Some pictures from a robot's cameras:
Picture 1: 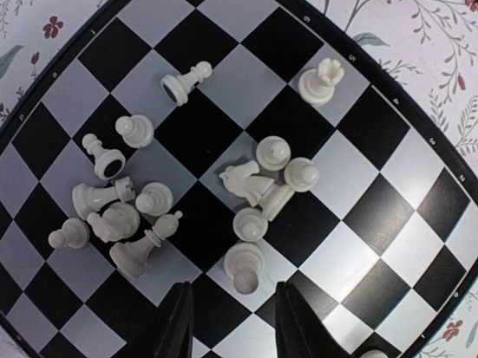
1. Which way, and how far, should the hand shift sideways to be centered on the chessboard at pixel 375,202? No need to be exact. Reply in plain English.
The lateral move that lines the hand up with the chessboard at pixel 375,202 is 7 cm to the right.
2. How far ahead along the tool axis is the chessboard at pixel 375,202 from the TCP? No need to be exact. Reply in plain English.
Projected onto the approach axis, the distance from the fingertips to the chessboard at pixel 375,202 comes to 5 cm.
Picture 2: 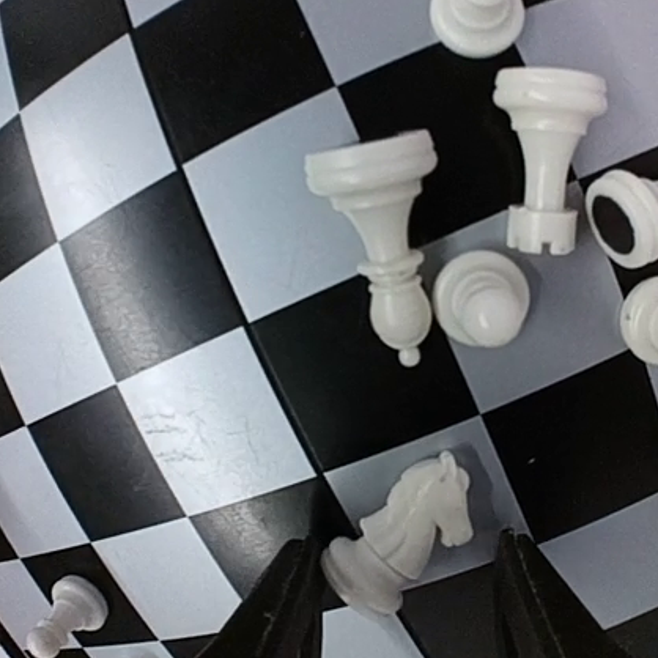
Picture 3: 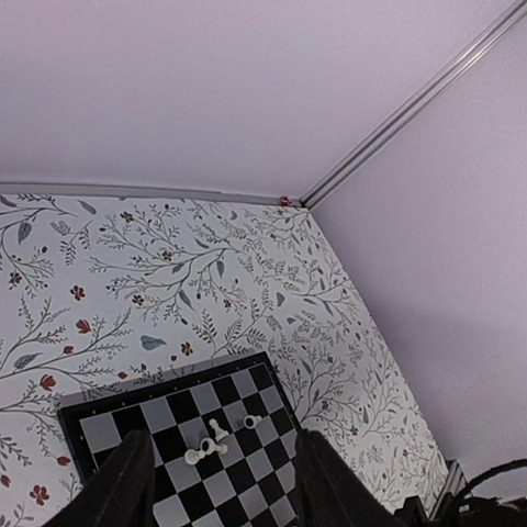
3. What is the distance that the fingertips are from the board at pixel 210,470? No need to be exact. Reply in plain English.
The Euclidean distance from the gripper fingertips to the board at pixel 210,470 is 29 cm.
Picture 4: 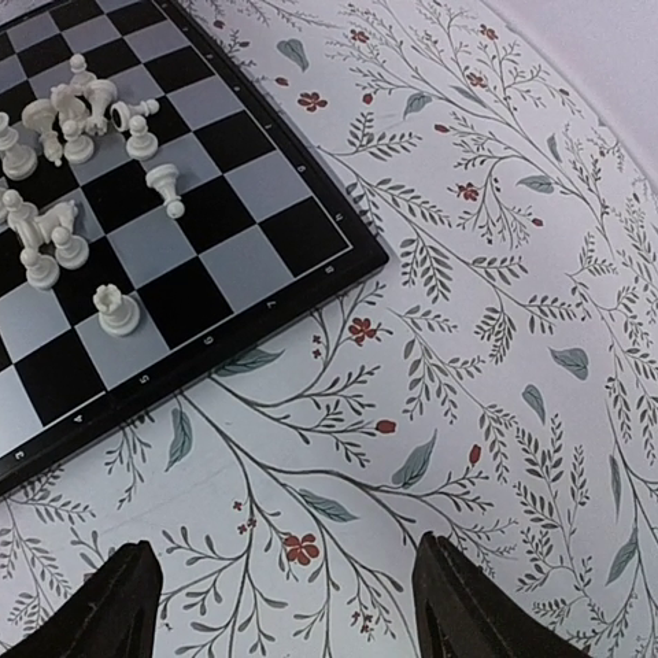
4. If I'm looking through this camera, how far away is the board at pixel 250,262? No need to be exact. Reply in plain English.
The estimated depth of the board at pixel 250,262 from the camera is 21 cm.
